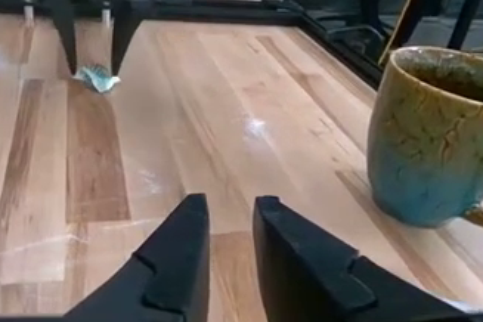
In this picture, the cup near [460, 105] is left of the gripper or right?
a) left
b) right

b

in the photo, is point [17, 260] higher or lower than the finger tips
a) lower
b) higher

a

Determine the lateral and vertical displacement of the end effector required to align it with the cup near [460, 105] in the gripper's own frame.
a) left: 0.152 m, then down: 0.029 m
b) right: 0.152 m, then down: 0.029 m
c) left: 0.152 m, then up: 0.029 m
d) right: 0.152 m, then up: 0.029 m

b

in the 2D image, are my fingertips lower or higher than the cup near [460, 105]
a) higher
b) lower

b

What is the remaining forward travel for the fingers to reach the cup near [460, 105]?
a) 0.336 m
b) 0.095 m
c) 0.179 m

c

